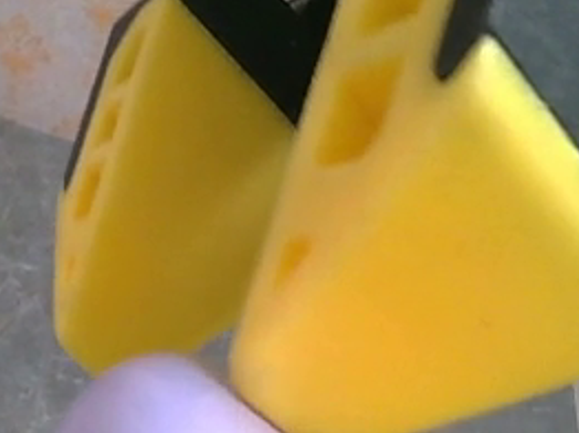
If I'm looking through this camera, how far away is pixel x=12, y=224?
Approx. 0.573 metres.
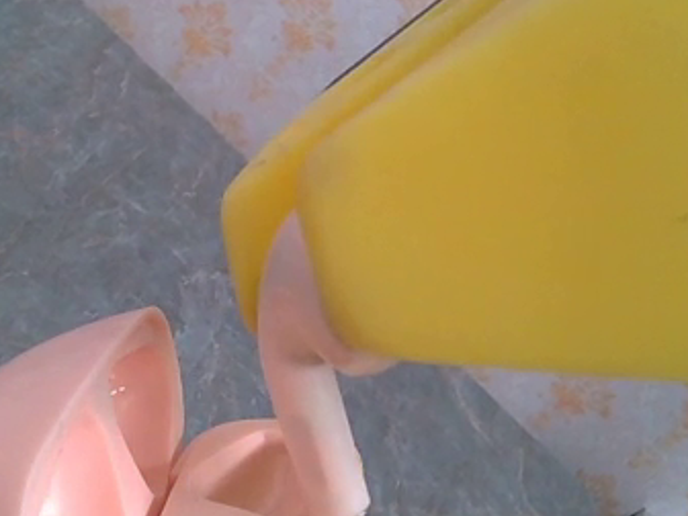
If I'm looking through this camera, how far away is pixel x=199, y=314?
Approx. 0.450 metres.
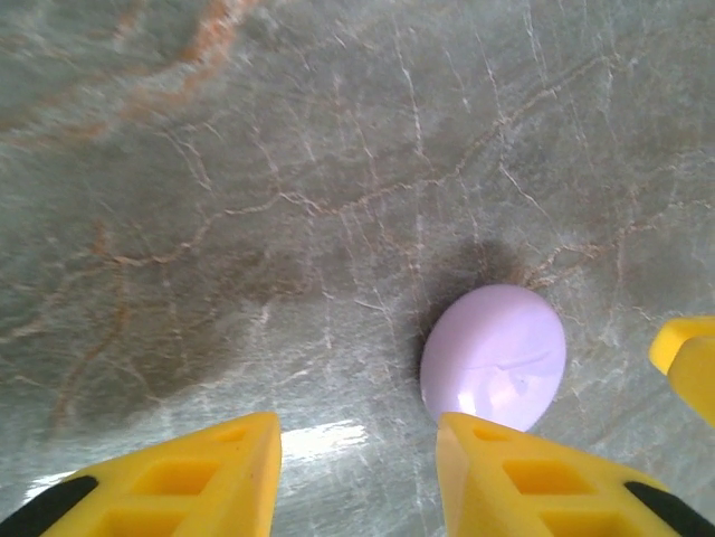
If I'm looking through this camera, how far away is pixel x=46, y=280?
Approx. 0.085 metres.
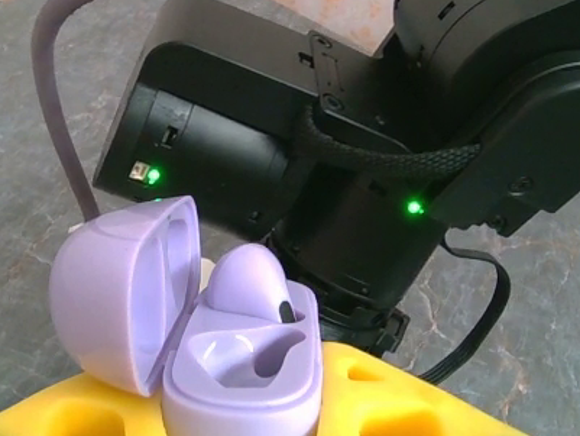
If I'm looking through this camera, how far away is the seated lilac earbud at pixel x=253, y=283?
Approx. 0.089 metres.
